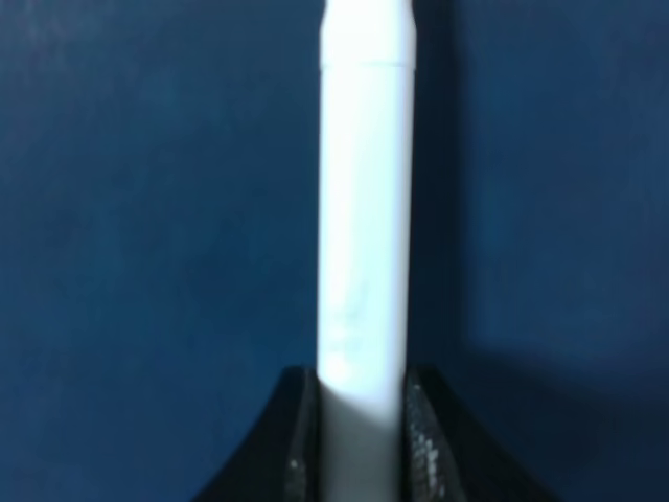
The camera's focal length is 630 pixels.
Q: Estimate how far from the lens the spot at pixel (416, 253) is. Say it as you would aloud.
A: fourteen centimetres
Q: camera distance: the spot at pixel (359, 394) less than the spot at pixel (128, 183)?
A: yes
Q: How far is the spot at pixel (511, 241) from where the picture was taken? Say it as you would aloud.
A: fourteen centimetres
Q: What is the distance between the camera and the spot at pixel (650, 462)? Say it as you would aloud.
A: fifteen centimetres
Q: Tell me the distance between the spot at pixel (128, 183) and the spot at pixel (416, 253). Say it as you would aloud.
A: six centimetres
Q: Let me know the depth of the spot at pixel (21, 104). Say it as you would aloud.
A: thirteen centimetres
Q: How far does the camera sit from the spot at pixel (74, 381)? Say it as you would aloud.
A: fifteen centimetres
